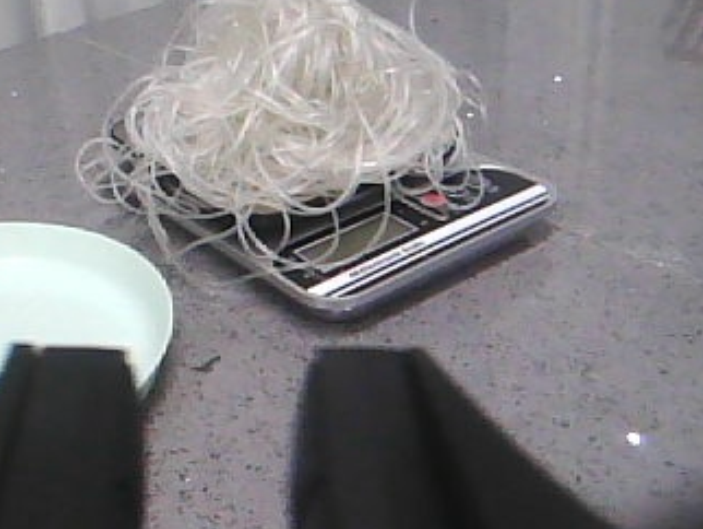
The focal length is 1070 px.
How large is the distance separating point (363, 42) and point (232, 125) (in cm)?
7.2

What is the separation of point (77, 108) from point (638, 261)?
37.0cm

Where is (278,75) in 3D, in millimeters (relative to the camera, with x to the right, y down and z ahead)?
(-32, -83, 466)

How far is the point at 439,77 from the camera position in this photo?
1.653 ft

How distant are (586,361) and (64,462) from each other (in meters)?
0.359

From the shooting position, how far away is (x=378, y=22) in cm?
50.4

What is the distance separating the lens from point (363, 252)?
461mm

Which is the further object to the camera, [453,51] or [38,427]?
[453,51]

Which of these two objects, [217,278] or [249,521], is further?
[217,278]

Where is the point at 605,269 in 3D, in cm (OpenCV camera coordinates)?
(10.9, 0.1, 48.5)

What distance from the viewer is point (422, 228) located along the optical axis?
479 millimetres

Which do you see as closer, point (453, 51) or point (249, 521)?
point (249, 521)

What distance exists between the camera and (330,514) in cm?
8.8

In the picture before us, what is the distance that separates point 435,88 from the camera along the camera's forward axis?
19.63 inches

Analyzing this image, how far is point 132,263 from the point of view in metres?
0.462

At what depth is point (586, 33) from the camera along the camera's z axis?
740 mm

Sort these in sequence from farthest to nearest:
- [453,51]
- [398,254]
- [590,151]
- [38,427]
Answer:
[453,51] > [590,151] > [398,254] > [38,427]

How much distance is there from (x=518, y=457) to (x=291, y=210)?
386 millimetres

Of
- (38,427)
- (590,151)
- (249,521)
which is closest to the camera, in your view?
(38,427)

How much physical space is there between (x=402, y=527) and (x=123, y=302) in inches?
15.17

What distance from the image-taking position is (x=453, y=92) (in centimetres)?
50.5

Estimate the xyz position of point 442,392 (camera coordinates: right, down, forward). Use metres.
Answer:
(0.008, 0.012, 0.101)

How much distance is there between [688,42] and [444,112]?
29.3 cm
